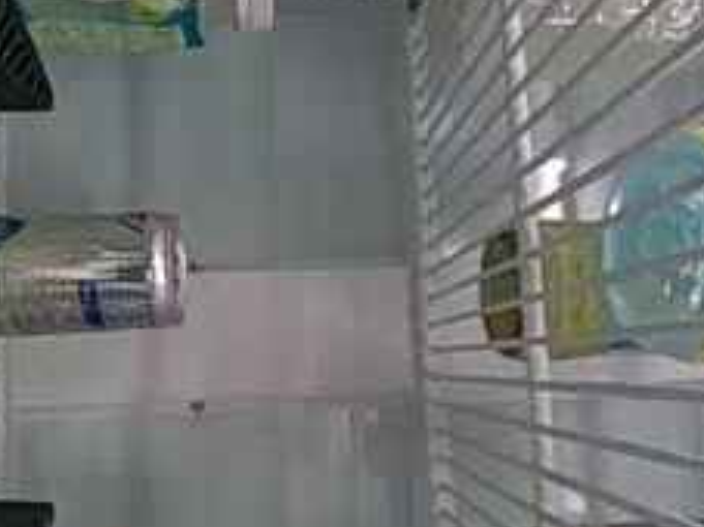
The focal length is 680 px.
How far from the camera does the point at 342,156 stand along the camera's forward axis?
0.465m

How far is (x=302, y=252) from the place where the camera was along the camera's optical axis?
1.497 ft

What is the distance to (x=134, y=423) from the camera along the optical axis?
0.424 metres

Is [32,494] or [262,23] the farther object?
[32,494]

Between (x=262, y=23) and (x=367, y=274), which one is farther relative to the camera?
(x=367, y=274)

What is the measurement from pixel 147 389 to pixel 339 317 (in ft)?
0.439

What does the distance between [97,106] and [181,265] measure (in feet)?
0.715

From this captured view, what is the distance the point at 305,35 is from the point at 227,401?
0.835ft

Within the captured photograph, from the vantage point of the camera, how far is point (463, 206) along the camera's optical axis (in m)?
0.412

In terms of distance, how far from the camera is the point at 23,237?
26.9cm

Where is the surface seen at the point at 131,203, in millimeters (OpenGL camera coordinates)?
(-149, 41, -447)

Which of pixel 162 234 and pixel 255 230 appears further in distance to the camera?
pixel 255 230

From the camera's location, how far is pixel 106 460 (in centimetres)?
42.0

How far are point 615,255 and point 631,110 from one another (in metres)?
0.326

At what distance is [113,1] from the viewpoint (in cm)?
30.0

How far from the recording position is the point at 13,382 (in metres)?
0.414

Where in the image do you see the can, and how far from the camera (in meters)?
(23, 277), 0.265 meters

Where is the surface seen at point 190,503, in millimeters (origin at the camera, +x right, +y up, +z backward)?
(-105, -156, -422)
